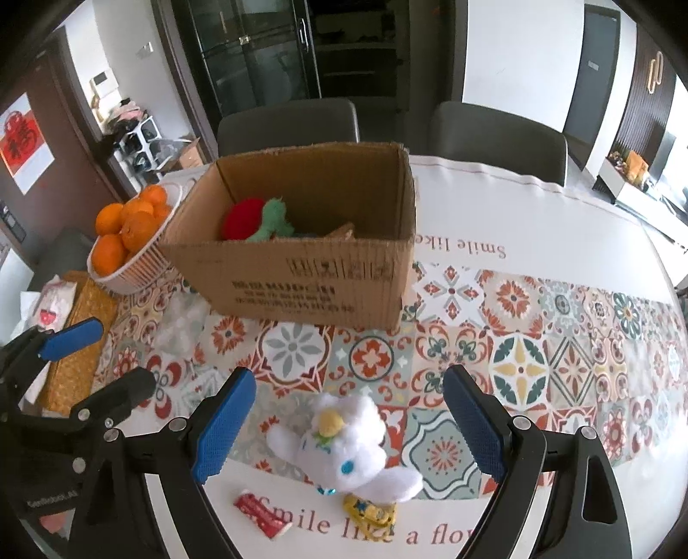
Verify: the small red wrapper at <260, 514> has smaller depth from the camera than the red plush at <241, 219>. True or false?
True.
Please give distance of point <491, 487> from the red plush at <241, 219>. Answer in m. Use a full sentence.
In the real scene, point <491, 487> and the red plush at <241, 219> are separated by 0.423 m, point to point.
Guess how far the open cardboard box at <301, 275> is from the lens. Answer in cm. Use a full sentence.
In this image, the depth of the open cardboard box at <301, 275> is roughly 22.1 cm.
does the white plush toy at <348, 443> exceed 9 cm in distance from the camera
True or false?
True.
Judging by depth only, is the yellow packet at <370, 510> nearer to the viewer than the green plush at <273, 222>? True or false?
True.
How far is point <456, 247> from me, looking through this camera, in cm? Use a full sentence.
Point <456, 247> has a depth from the camera of 36.4 cm.
